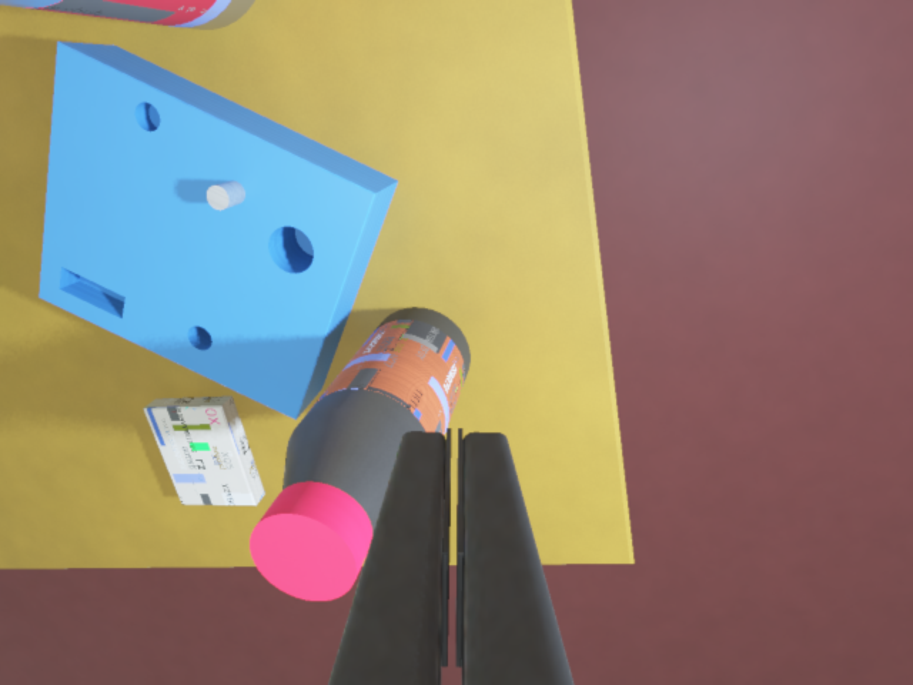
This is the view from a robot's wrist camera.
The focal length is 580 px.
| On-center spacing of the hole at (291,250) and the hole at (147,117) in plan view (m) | 0.069 m |
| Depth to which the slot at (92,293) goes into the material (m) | 0.011 m |
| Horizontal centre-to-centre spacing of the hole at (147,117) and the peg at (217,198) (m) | 0.040 m |
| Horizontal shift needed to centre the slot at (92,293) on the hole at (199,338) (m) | 0.051 m |
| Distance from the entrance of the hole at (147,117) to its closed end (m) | 0.008 m |
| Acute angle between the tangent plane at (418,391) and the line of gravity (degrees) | 0° |
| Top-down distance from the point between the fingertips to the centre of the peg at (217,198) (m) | 0.112 m |
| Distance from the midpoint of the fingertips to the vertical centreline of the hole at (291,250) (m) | 0.091 m |
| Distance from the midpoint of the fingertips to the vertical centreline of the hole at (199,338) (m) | 0.146 m |
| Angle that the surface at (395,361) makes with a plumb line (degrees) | 0° |
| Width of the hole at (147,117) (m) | 0.010 m |
